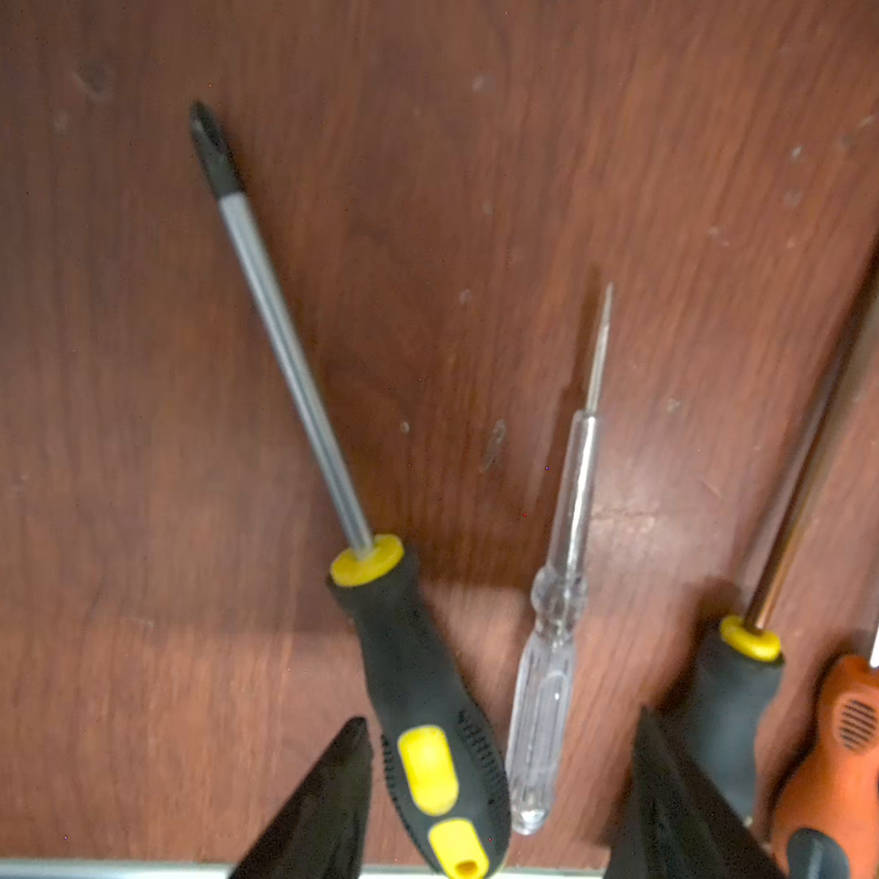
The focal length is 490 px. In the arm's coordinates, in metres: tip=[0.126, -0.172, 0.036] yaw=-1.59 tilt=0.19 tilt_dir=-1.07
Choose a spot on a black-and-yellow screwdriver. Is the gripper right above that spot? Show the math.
Black-and-yellow screwdriver: at (417, 686)
Spot straight below the gripper: (482, 627)
Offset right in the image ≈ -0.016 m
Offset up in the image ≈ 0.005 m (measured in the arm's xy plane; from this camera angle, the point appears below the landing spot)
Image right, in the arm's axes = (cos(yaw), sin(yaw)) = (cos(-1.59), sin(-1.59)) = (-0.019, -1.000)
Image up, in the arm's axes = (-sin(yaw), cos(yaw)) = (1.000, -0.019)
Move = offset right × image right + offset up × image up = -0.016 × (-0.019, -1.000) + 0.005 × (1.000, -0.019) = (0.005, 0.016) m
New position = tip + move = (0.126, -0.172) + (0.005, 0.016) = (0.131, -0.156) m
Distance to move = √(0.005² + 0.016²) = 0.017 m
Lined up (within 0.02 m)? 0.017 < 0.02, so yes
